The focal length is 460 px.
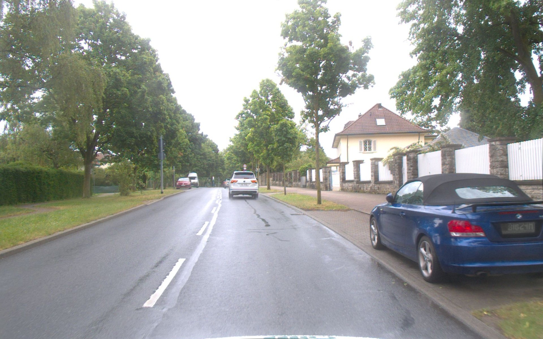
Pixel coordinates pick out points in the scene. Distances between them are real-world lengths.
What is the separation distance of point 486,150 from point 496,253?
11402mm

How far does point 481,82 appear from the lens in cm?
2279

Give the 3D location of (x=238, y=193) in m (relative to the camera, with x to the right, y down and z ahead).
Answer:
(-2.22, 1.52, 27.34)

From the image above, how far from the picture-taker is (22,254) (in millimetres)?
8494

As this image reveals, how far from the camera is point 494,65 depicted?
2311 cm

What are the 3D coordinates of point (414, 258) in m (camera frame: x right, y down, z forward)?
(2.12, 1.34, 6.98)

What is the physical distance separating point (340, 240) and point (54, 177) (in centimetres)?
2911

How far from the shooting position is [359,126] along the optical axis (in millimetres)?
60416

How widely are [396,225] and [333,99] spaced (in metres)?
12.8

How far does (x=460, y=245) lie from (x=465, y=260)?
0.18 meters

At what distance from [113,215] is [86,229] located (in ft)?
9.40

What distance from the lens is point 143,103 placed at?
2691 centimetres

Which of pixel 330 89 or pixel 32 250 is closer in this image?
pixel 32 250

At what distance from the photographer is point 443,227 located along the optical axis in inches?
236

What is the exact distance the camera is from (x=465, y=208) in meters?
5.54

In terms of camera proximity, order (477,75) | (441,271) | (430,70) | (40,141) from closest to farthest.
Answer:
1. (441,271)
2. (430,70)
3. (477,75)
4. (40,141)

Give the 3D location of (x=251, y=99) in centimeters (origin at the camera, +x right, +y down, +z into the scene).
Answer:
(-212, -568, 4018)

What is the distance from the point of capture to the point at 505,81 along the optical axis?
22760 mm

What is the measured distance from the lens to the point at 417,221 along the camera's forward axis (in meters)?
6.73

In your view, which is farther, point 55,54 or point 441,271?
point 55,54

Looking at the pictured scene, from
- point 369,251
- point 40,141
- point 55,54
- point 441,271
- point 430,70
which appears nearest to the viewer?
point 441,271

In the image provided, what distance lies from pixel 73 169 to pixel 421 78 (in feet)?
104
